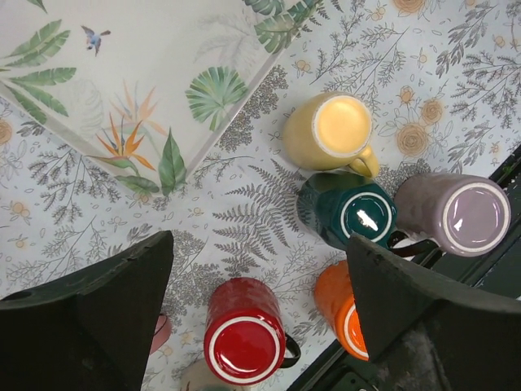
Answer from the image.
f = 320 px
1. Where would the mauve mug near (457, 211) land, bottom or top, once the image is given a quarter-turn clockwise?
bottom
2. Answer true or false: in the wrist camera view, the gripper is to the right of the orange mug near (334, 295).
false
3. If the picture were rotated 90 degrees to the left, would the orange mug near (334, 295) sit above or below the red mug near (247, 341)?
above
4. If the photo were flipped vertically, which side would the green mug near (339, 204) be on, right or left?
right
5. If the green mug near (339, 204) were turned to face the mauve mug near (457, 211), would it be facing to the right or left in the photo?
right
